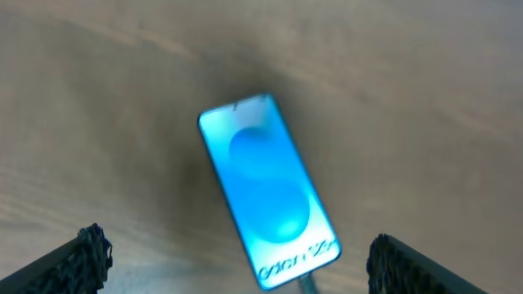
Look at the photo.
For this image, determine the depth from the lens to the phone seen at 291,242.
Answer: The range from the camera to the phone seen at 291,242 is 25.5 cm.
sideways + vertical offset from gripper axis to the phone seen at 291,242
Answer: The sideways and vertical offset from the gripper's axis to the phone seen at 291,242 is 4.3 cm to the right and 11.3 cm down.
